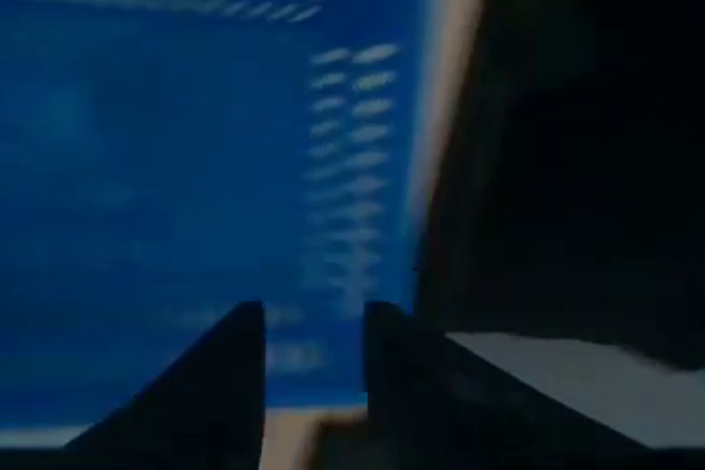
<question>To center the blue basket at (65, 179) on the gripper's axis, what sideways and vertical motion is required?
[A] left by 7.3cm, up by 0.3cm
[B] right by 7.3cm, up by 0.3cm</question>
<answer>[A]</answer>
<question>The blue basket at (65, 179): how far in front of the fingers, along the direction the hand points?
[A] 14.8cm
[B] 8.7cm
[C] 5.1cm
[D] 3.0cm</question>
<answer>[B]</answer>
